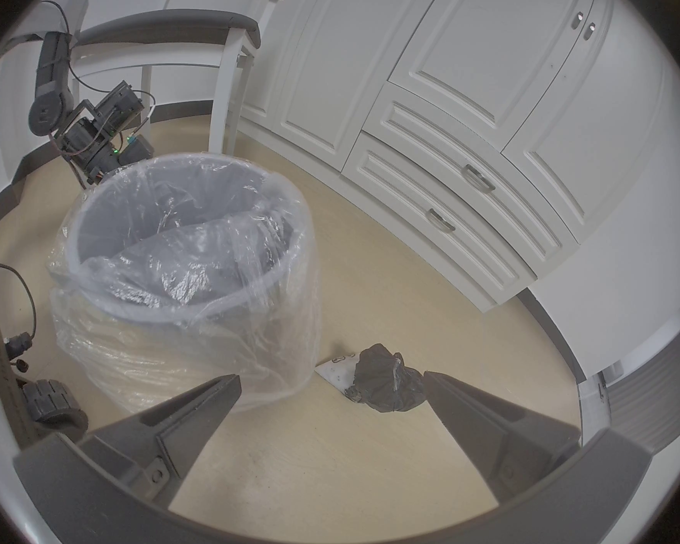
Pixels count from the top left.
Which of these two is further from the camera: point (401, 453), point (234, 172)?
Answer:
Point (401, 453)
Which of these two is further from the camera: point (362, 222), point (338, 457)?
Answer:
Point (362, 222)
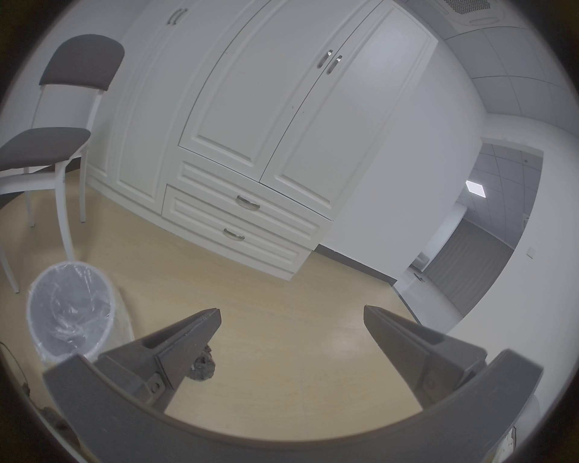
Which of these two is further from the camera: point (374, 231), point (364, 137)?
Answer:
Point (374, 231)
Which of these two is further from the camera: point (269, 237), point (154, 282)?
Answer:
Point (269, 237)
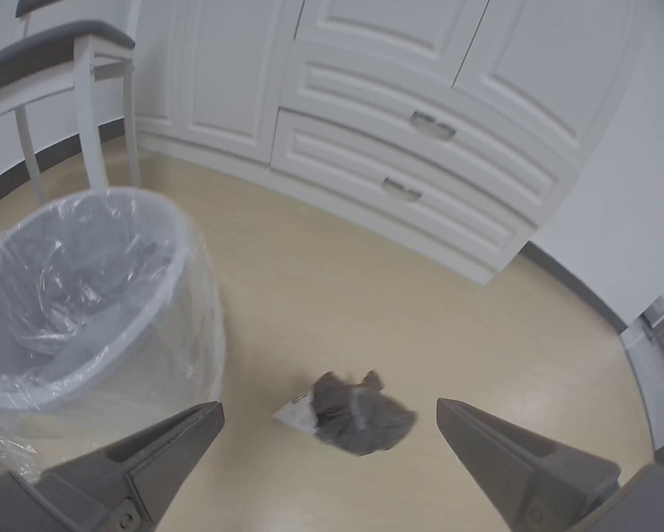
Which of these two is further from the camera: point (184, 231), point (286, 488)?
Answer:
Point (286, 488)
Which of these two is further from the camera: point (275, 183), point (468, 112)?
Answer:
Point (275, 183)
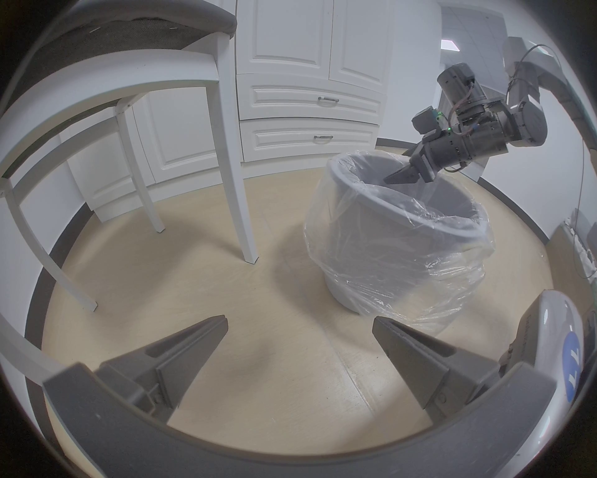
Which of these two is further from the camera: point (172, 326), point (396, 150)?
Answer:
Point (396, 150)
Which of these two is further from the camera: point (312, 301), point (273, 147)?
Answer:
Point (273, 147)
